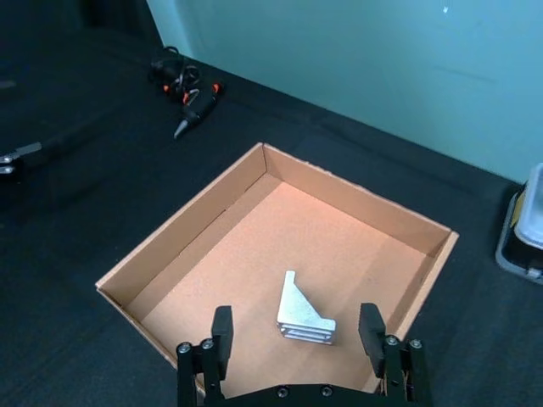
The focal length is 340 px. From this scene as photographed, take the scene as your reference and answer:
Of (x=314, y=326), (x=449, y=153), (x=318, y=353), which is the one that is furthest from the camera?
(x=449, y=153)

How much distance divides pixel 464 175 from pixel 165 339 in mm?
330

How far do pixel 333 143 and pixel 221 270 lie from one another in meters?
0.20

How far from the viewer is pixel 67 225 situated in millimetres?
347

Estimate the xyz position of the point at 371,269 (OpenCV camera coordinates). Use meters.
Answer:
(0.087, 0.056, 0.289)

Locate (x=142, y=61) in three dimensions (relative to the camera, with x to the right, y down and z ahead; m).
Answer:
(-0.217, -0.243, 0.564)

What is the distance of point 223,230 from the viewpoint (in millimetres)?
326

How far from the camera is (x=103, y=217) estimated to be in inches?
13.79

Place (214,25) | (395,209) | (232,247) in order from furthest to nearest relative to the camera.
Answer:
(214,25)
(232,247)
(395,209)

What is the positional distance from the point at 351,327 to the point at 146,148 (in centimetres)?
31.8

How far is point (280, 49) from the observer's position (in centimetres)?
79.4

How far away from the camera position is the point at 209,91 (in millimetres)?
459

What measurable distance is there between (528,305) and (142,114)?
1.579ft

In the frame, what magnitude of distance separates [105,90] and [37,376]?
0.41 metres

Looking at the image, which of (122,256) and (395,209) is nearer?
(395,209)

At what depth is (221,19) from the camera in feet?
2.83

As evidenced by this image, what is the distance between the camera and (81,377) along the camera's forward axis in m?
0.25

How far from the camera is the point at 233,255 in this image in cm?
30.7

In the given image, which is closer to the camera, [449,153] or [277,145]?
[277,145]

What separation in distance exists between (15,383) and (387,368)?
0.28 m

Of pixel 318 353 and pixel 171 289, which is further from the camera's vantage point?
pixel 171 289

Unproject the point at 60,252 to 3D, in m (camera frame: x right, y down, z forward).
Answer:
(-0.206, 0.047, 0.325)

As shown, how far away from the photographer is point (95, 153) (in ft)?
1.37
